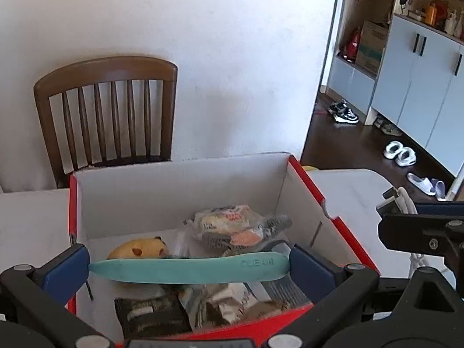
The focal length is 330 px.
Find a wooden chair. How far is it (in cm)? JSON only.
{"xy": [104, 109], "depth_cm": 104.1}
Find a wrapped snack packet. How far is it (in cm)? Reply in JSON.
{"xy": [228, 221], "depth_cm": 37.8}
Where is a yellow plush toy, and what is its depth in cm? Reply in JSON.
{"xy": [138, 250], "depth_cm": 34.8}
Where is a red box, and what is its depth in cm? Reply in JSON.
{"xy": [345, 227], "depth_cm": 31.2}
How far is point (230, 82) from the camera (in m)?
1.145
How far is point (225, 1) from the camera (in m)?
0.964
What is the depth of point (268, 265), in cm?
13.3
